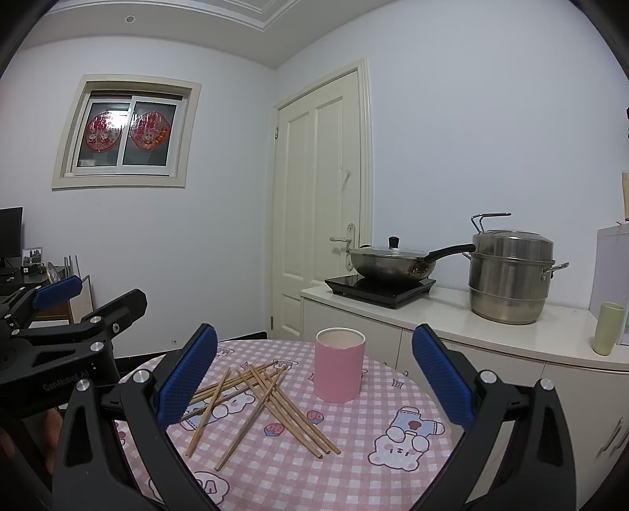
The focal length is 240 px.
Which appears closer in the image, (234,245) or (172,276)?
(172,276)

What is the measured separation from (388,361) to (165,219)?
1.54 meters

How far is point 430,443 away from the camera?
0.745 ft

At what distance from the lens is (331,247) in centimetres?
140.1

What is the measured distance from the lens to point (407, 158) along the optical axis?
1.01 m

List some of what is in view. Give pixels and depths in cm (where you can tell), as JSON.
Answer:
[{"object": "steel steamer pot", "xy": [511, 275], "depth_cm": 45.3}, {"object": "pale green cup", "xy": [607, 328]}, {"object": "white counter", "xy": [451, 314], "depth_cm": 58.0}, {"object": "pink cup", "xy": [339, 363], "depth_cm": 33.8}, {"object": "lidded wok", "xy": [389, 260], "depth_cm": 71.3}]

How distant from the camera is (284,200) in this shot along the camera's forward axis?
172.2 cm

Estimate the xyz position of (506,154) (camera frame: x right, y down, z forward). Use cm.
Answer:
(75.6, -39.8, 66.2)

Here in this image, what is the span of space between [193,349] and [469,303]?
823mm

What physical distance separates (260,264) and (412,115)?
59.01 inches

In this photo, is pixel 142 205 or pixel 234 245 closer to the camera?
pixel 142 205

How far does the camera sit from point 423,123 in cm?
91.7

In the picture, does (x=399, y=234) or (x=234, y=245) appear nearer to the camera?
(x=399, y=234)

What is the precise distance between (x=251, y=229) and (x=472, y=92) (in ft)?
5.57

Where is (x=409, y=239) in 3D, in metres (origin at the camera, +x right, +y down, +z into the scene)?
(0.434, -0.077, 1.036)

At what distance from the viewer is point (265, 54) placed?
5.074 feet

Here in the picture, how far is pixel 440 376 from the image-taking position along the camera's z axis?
0.266 ft

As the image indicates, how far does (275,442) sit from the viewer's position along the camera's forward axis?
25.2cm
